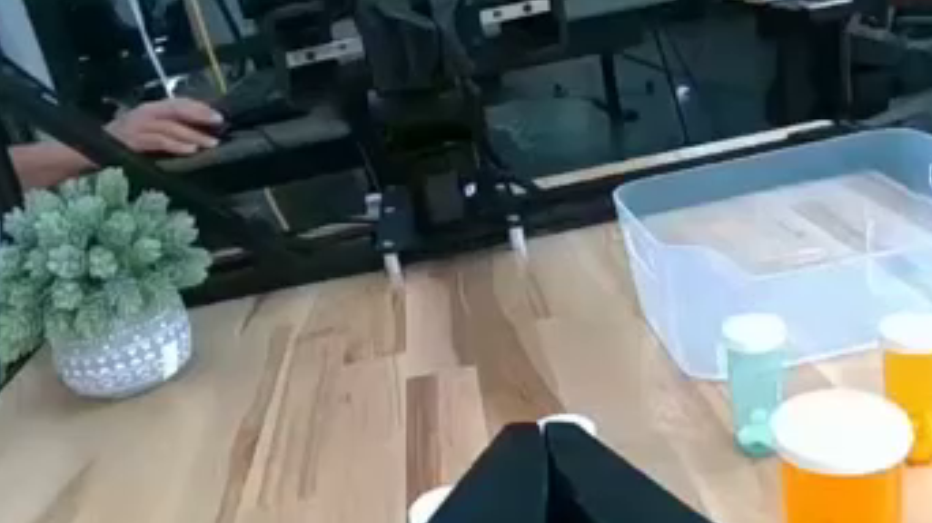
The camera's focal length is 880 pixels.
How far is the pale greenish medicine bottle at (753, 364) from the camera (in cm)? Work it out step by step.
True size: about 6.5 cm
Edge pixels: (753, 314), (753, 456)
Size in pixels = 456 - 314 = 142 px
Distance = focal length * true size / size in pixels = 880 * 6.5 / 142 = 40.3 cm
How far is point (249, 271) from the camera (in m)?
0.744
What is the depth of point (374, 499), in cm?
42.5
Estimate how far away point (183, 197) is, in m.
0.709
